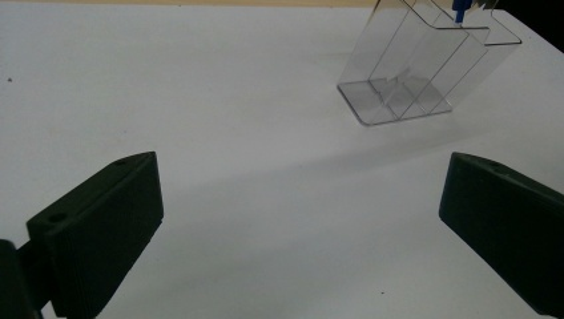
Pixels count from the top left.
How far is the point at (362, 44) away from the box seen at (413, 73)?
Answer:
roughly 5cm
I need to know: is the box seen at (413, 73) over 10cm from the camera? Reply YES or NO.
Answer:
YES
Which has more distance from the camera: the point at (438, 37) or the point at (540, 128)?
Answer:
the point at (540, 128)
Tell me the distance between the camera and the point at (176, 130).
Answer:
roughly 22cm
From the camera, how far is the point at (530, 170)?
Answer:
roughly 29cm
Does the camera see the point at (362, 44) at a greater distance than the point at (173, 247)? Reply YES or NO.
Answer:
YES
